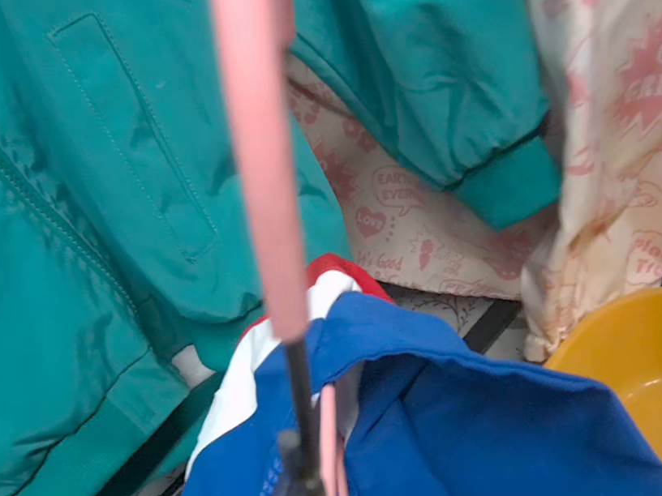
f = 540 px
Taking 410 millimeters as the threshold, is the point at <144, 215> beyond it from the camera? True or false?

False

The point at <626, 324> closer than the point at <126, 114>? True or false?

False

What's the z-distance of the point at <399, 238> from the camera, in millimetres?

439 millimeters

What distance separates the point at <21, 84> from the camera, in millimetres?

302 millimeters

